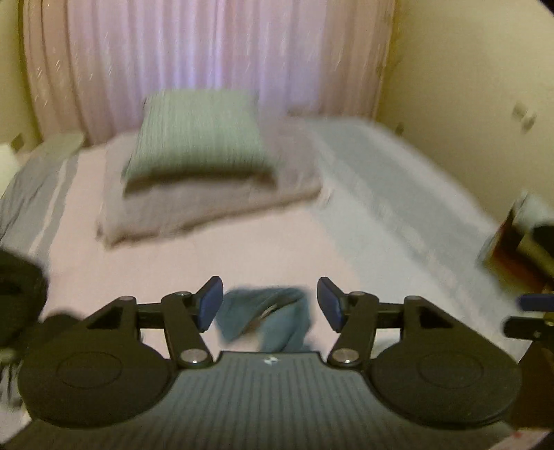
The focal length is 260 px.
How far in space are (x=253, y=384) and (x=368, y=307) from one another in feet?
0.18

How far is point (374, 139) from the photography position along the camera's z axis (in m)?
1.24

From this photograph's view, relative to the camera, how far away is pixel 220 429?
0.127 feet

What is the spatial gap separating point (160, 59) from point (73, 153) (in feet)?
2.39

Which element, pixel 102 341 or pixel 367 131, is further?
pixel 367 131

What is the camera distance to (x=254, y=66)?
1.29 meters

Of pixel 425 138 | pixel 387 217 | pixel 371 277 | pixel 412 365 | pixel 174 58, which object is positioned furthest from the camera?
pixel 425 138

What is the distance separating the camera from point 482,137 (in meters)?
1.30

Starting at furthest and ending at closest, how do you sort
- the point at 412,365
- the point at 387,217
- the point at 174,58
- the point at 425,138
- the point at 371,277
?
the point at 425,138 > the point at 174,58 > the point at 387,217 > the point at 371,277 > the point at 412,365

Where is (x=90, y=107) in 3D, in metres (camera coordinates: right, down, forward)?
(-1.139, -0.762, 1.173)

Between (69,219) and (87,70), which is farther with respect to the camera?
(87,70)

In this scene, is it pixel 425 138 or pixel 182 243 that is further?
pixel 425 138

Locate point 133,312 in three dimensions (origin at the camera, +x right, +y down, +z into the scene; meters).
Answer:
(-0.051, 0.030, 0.081)

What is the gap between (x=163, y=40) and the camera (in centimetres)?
103.6

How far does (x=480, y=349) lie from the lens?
5.2cm

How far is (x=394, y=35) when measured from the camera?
1463 millimetres

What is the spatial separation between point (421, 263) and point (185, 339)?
2.545 ft

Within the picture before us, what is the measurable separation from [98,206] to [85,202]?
87 mm

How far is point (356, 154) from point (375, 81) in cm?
101.4

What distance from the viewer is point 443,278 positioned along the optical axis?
64.2 centimetres

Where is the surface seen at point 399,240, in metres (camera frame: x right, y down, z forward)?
(0.396, 0.032, 0.746)

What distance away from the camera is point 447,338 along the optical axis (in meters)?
0.06

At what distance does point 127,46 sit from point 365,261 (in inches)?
61.60
